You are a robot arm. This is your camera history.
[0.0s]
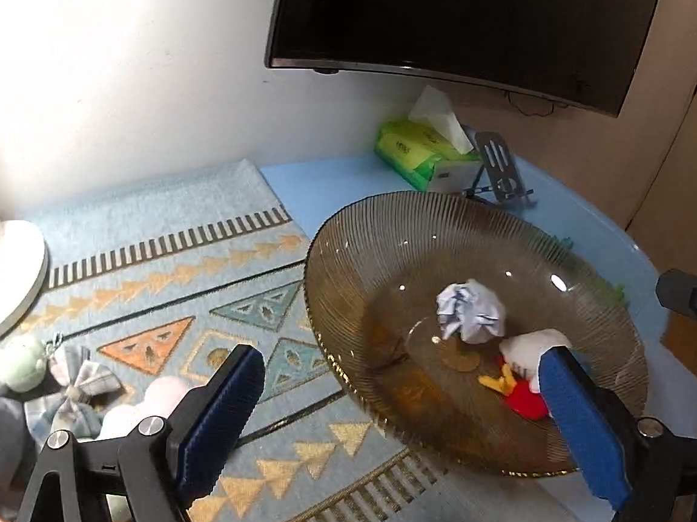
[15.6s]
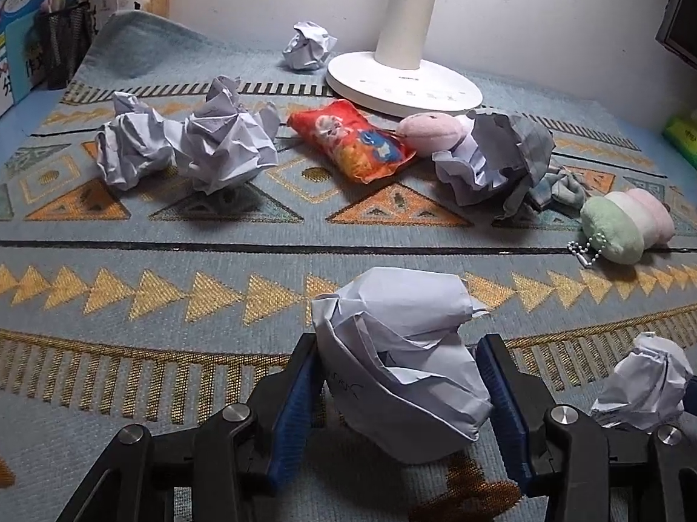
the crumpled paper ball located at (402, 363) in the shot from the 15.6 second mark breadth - 4.1 cm.
